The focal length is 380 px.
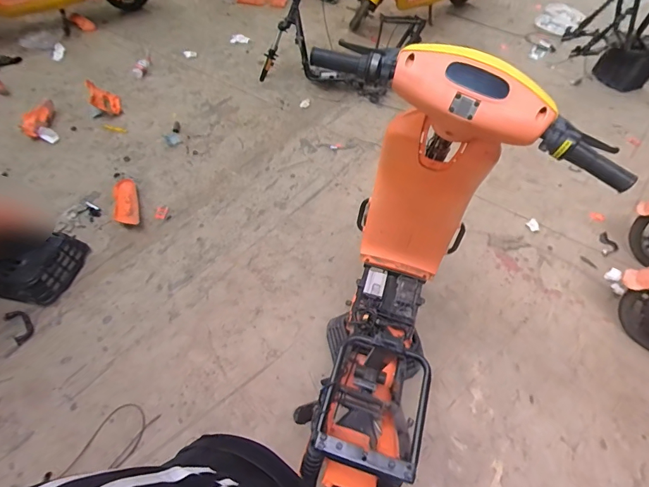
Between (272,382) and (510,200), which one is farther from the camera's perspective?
(510,200)

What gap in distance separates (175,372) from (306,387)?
46.4 centimetres

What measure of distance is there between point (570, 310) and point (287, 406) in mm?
1272

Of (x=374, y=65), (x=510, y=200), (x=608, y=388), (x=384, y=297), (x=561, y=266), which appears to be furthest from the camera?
(x=510, y=200)

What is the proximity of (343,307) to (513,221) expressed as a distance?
3.298 feet

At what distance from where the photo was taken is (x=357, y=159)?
6.811 ft

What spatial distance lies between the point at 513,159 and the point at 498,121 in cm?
172.5

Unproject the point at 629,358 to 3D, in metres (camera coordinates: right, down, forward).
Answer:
(1.248, 0.469, 1.571)

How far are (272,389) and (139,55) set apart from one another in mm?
1897

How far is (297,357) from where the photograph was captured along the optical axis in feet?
4.765

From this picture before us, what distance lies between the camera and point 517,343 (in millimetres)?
1564

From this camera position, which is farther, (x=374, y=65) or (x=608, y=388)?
(x=608, y=388)

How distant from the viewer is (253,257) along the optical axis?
1.663 meters

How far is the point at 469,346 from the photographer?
153.3 cm

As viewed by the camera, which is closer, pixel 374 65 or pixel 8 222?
pixel 374 65

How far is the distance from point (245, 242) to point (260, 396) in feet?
2.121

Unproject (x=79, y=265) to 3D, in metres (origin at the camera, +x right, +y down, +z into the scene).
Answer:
(-0.947, 0.087, 1.485)

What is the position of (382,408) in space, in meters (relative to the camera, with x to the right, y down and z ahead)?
(0.166, 0.475, 1.103)

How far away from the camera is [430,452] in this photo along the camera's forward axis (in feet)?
4.357

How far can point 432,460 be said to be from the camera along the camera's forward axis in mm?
1313

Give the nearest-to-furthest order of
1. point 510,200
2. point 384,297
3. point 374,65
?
point 374,65 < point 384,297 < point 510,200

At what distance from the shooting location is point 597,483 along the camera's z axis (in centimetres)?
130.3

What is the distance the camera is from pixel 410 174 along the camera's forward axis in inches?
39.64
